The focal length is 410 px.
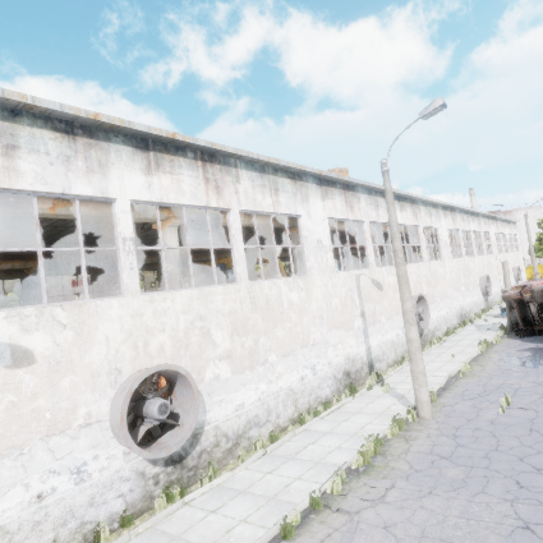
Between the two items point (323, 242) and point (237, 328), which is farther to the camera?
point (323, 242)

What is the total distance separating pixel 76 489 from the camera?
9.71 m

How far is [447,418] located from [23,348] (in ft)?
39.5

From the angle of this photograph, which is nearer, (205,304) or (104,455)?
(104,455)

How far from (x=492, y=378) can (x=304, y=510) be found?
11032mm

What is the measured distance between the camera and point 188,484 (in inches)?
463

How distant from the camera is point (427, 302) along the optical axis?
81.7 feet

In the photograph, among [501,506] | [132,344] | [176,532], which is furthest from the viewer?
[132,344]

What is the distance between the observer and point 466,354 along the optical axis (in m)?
21.5

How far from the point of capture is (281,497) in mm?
10179

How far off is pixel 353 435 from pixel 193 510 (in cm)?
534

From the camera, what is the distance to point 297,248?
71.8 feet

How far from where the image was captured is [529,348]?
20435 millimetres

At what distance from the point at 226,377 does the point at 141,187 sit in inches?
247

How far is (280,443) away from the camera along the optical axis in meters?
13.6

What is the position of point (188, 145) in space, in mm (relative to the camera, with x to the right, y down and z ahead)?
(-2543, -3992, 13060)

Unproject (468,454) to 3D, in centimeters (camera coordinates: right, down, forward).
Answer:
(519, 479, 1041)

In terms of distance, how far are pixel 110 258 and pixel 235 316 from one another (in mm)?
16470

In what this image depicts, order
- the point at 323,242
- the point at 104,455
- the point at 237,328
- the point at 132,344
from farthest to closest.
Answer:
the point at 323,242, the point at 237,328, the point at 132,344, the point at 104,455

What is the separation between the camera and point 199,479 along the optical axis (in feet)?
37.8

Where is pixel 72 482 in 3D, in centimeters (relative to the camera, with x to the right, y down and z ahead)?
(-429, 459, 968)

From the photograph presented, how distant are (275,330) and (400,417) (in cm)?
527
